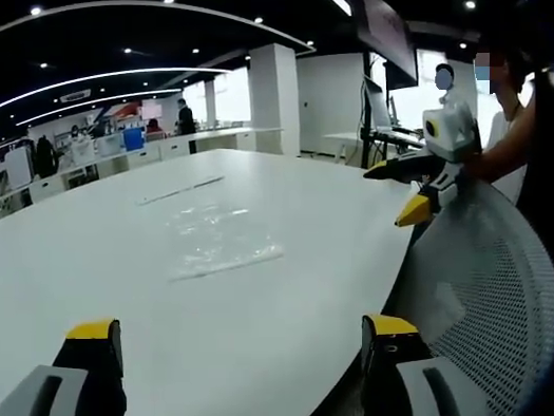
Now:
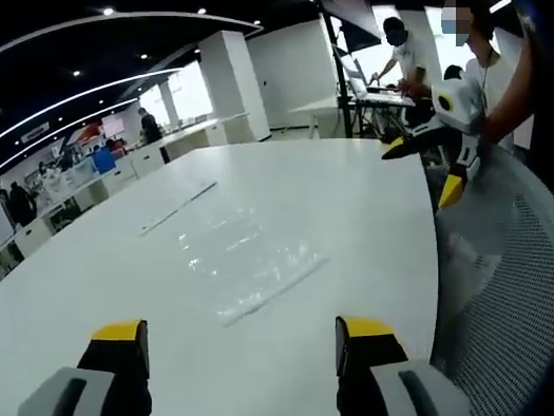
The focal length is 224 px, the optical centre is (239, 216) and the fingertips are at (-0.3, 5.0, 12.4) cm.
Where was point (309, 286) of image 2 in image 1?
[258, 270]
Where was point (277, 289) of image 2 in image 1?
[226, 265]
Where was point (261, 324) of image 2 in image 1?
[202, 288]
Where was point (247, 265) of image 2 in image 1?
[216, 245]
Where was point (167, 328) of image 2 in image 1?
[131, 283]
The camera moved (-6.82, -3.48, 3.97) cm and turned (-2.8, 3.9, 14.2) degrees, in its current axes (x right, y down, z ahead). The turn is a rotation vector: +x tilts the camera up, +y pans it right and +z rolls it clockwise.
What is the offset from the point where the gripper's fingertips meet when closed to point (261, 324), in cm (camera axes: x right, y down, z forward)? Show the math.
Match in image 1: (202, 288)
Lens distortion: small
Without the rotation = (202, 288) rotated by (2.8, -3.9, -14.2) degrees = (204, 286)
Shift in x = 204 - 261 = -57 px
Pixels from centre = 204 - 239 = -35 px
Depth = (focal length * move right - pixels from centre * move ahead) / shift = (224 * (-6.82) - (-35) * 3.97) / (-57) = (-1527.68 - (-138.95)) / (-57) = -1388.73 / (-57) = 24.4 cm
Right of the camera: about 2.6 cm
Down from the camera: about 12.8 cm
From the fingertips = (right, down, depth) - fingertips = (2.6, 12.8, 24.4) - (-0.3, 5.0, 12.4) = (2.9, 7.8, 12.0) cm
Between the fingers? no
